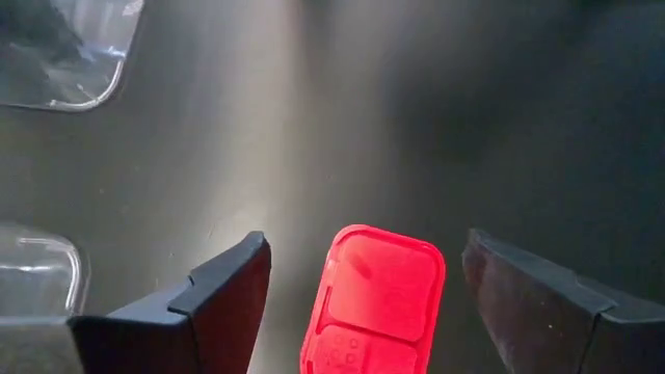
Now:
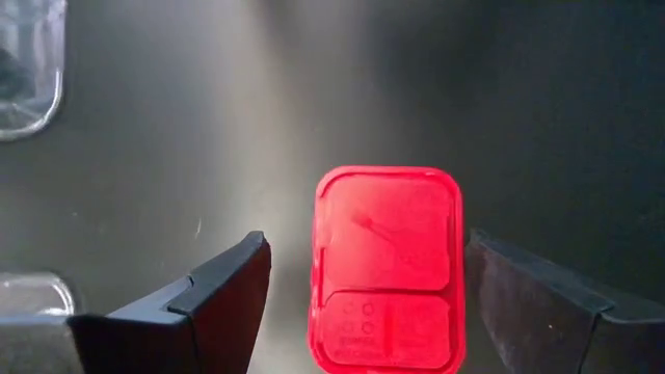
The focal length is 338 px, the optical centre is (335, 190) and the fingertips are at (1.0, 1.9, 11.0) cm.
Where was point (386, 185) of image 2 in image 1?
[389, 249]
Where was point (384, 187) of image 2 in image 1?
[388, 250]
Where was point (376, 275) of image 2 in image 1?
[366, 318]
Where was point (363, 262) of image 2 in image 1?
[358, 305]
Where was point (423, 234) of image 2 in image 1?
[410, 294]
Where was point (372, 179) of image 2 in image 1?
[380, 241]
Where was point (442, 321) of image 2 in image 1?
[409, 365]
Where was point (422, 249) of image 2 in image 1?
[406, 306]
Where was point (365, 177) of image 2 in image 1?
[375, 238]
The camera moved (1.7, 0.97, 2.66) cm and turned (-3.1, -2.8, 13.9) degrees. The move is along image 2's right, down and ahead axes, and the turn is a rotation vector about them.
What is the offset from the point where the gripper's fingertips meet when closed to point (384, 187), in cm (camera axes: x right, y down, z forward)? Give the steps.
Same point in image 1: (388, 250)
Lens distortion: small
Without the rotation = (388, 250) rotated by (3.1, 2.8, -13.9) degrees = (415, 215)
Shift in x = 415 - 384 = 31 px
Pixels from centre = 415 - 335 = 80 px
Depth = (focal length * move right - pixels from centre * move ahead) / shift = (338 * 1.7 - 80 * 2.66) / 31 = (574.6 - 212.8) / 31 = 361.8 / 31 = 11.7 cm
Right of the camera = (x - centre x) * depth / focal length = (384 - 335) * 11.7 / 338 = 1.7 cm
Down from the camera = (y - centre y) * depth / focal length = (187 - 190) * 11.7 / 338 = -0.1 cm
Offset = (right, down, depth) - fingertips = (1.7, -0.1, 11.7) - (1.0, 1.9, 11.0) = (0.7, -2.0, 0.7) cm
Would the fingertips close on that exact spot? maybe
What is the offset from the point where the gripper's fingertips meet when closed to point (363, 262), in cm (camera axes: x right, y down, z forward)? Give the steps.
Same point in image 1: (358, 305)
Lens distortion: small
Without the rotation = (358, 305) rotated by (3.1, 2.8, -13.9) degrees = (399, 275)
Shift in x = 399 - 363 = 36 px
Pixels from centre = 399 - 335 = 64 px
Depth = (focal length * move right - pixels from centre * move ahead) / shift = (338 * 1.7 - 64 * 2.66) / 36 = (574.6 - 170.24) / 36 = 404.36 / 36 = 11.2 cm
Right of the camera = (x - centre x) * depth / focal length = (363 - 335) * 11.2 / 338 = 0.9 cm
Down from the camera = (y - centre y) * depth / focal length = (262 - 190) * 11.2 / 338 = 2.4 cm
Offset = (right, down, depth) - fingertips = (0.9, 2.4, 11.2) - (1.0, 1.9, 11.0) = (-0.1, 0.5, 0.2) cm
Would the fingertips close on that exact spot? yes
